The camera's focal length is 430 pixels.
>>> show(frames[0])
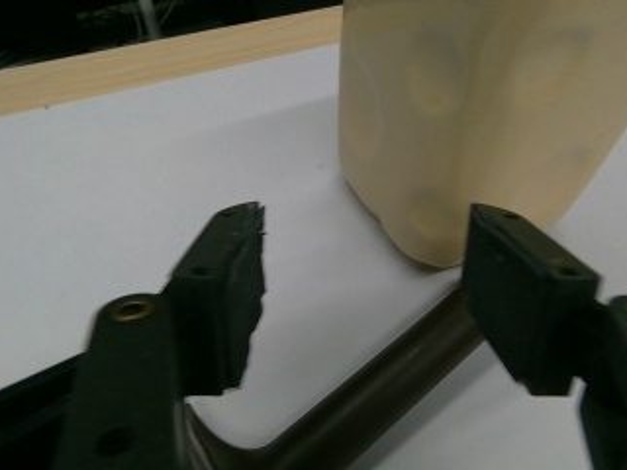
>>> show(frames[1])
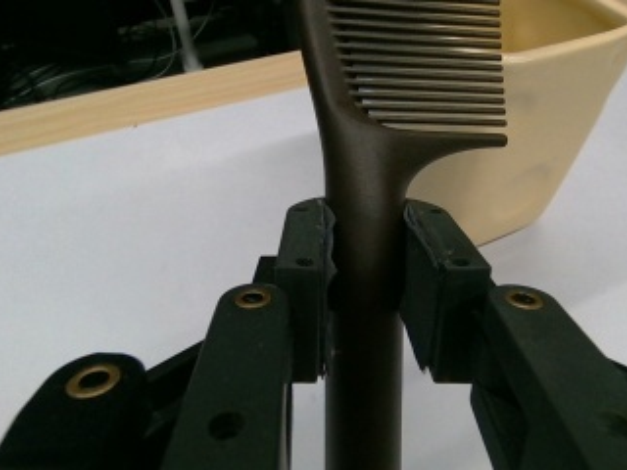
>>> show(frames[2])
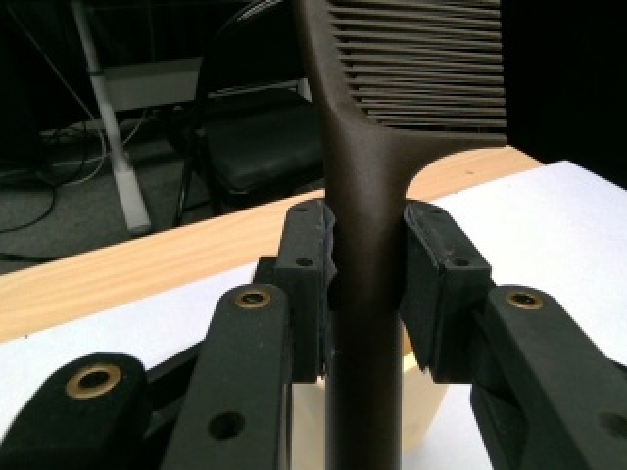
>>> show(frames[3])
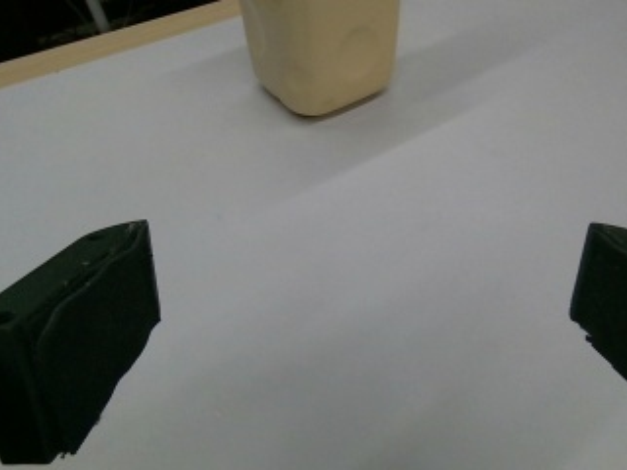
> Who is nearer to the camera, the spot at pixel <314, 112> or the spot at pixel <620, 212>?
The spot at pixel <620, 212>
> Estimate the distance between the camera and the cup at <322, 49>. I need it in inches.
9.6 inches
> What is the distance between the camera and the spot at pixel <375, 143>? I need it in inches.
10.6 inches
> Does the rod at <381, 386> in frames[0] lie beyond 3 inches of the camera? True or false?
True
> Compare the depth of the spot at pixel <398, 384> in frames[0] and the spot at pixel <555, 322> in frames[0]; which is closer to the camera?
The spot at pixel <555, 322> in frames[0]
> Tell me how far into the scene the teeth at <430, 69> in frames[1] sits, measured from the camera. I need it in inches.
4.0 inches
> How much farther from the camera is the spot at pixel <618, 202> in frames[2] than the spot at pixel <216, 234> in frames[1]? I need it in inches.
8.7 inches
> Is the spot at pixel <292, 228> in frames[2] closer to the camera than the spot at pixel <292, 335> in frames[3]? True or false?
True
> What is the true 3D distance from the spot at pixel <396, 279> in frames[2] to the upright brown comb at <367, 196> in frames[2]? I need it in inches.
0.8 inches
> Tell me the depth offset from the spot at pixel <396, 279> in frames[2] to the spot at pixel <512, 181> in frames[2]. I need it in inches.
15.0 inches
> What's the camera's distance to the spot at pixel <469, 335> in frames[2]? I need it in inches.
3.1 inches
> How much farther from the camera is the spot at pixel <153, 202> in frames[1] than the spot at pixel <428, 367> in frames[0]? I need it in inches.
5.0 inches
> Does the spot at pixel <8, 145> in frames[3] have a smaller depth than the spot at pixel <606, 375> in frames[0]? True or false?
False
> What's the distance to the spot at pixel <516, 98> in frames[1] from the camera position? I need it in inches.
5.7 inches
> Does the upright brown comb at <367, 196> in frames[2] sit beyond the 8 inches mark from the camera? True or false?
False
